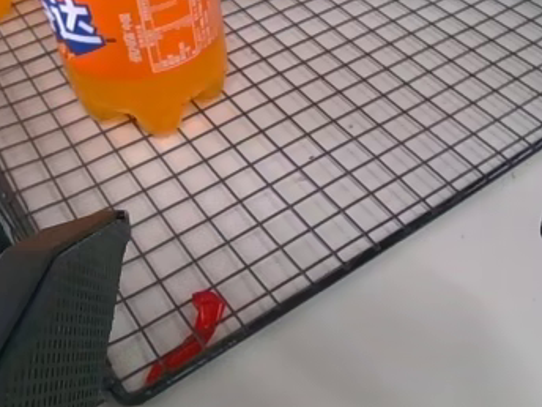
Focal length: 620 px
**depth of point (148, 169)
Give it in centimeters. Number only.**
23.2

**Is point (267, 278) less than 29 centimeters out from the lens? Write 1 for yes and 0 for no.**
1

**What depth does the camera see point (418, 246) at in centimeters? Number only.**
20.3

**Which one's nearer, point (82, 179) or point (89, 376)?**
point (89, 376)

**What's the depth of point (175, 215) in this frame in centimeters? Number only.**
21.8

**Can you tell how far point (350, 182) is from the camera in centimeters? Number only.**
22.2

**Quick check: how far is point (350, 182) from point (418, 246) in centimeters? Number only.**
3.5

